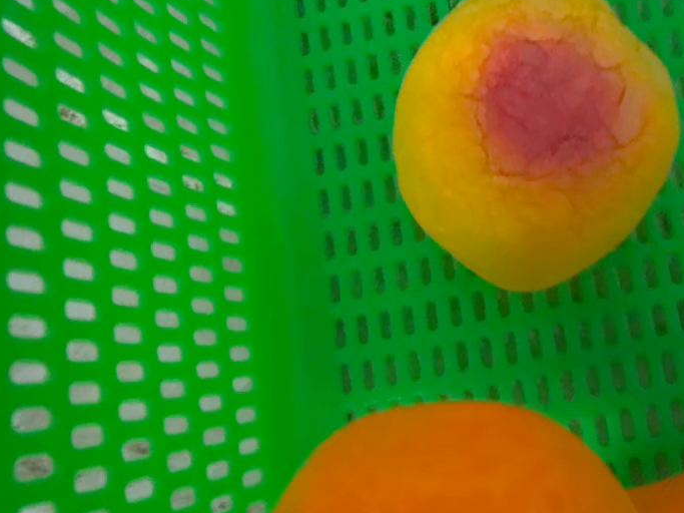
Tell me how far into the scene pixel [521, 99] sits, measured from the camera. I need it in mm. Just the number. 125
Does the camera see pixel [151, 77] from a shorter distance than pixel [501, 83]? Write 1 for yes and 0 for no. 0
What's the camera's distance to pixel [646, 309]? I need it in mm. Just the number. 167
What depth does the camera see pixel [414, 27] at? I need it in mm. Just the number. 200
